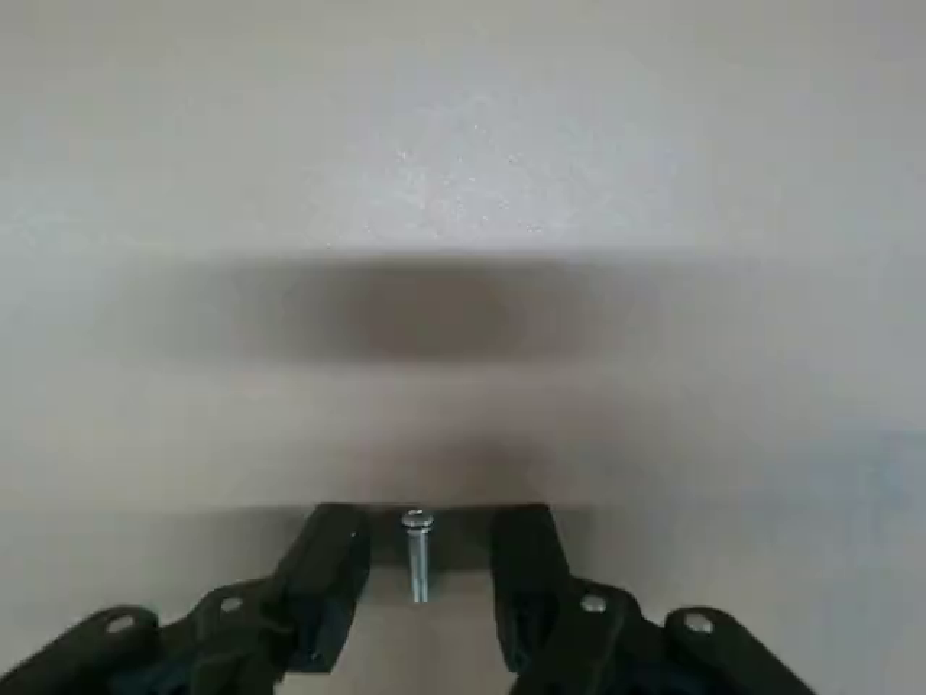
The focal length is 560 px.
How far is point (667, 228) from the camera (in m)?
0.149
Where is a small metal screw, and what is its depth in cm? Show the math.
Pixel: (415, 552)
Edges: (417, 508), (417, 603)
Apparent size = 603 - 508 = 95 px
Actual size ≈ 2.9 cm
Distance from the camera = focal length * actual size / apparent size = 560 * 2.9 / 95 = 17.1 cm
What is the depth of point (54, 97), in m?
0.145
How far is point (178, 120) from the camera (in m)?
0.145
